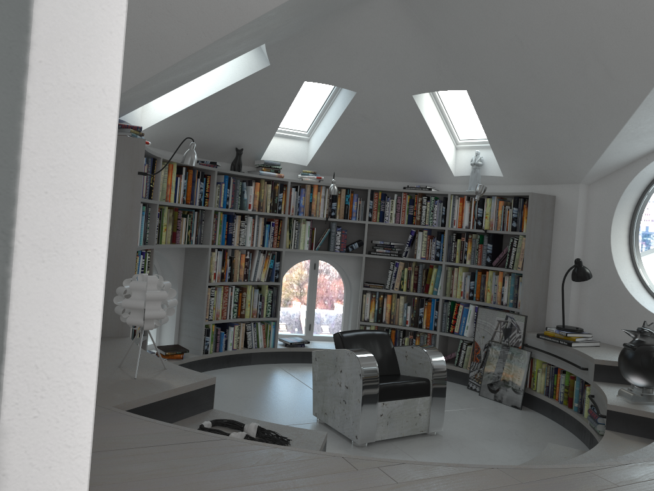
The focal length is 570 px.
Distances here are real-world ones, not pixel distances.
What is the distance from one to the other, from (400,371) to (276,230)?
2288mm

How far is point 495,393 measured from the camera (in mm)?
5520

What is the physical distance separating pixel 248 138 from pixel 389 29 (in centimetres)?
185

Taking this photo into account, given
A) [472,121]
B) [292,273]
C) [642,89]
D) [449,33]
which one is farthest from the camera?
[292,273]

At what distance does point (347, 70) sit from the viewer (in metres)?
5.38

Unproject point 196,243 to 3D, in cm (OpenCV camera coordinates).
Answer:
(-129, 15, 560)

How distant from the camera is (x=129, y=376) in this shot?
2936 millimetres

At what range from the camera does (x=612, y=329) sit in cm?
517

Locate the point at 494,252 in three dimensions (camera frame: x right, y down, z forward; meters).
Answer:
(1.76, 0.25, 5.96)

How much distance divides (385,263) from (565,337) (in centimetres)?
232

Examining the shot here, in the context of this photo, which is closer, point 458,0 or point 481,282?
point 458,0

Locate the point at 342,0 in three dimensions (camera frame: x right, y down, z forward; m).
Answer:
(0.11, -1.59, 3.95)

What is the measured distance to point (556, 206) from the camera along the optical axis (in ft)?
18.6

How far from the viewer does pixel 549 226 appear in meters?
5.66

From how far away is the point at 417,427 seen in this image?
4.31 metres

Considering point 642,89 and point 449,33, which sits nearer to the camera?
point 642,89

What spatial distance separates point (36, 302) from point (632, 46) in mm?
3985

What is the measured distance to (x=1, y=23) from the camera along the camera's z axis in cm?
101

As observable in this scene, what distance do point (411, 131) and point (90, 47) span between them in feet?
16.9

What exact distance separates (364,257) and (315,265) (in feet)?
2.28

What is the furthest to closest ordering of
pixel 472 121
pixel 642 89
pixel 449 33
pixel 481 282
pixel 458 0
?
pixel 472 121 → pixel 481 282 → pixel 449 33 → pixel 458 0 → pixel 642 89

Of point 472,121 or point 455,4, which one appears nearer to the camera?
point 455,4

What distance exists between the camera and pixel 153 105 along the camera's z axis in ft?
16.0
